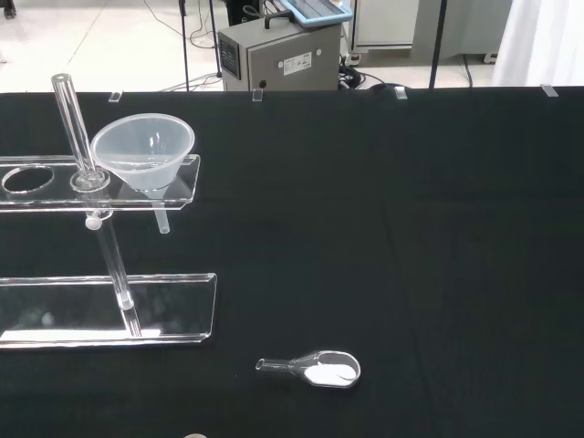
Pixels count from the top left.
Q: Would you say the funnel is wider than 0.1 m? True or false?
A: false
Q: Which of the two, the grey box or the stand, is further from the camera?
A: the grey box
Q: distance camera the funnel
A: 0.524 m
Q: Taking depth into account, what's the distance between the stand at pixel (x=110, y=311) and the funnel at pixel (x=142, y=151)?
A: 0.216 m
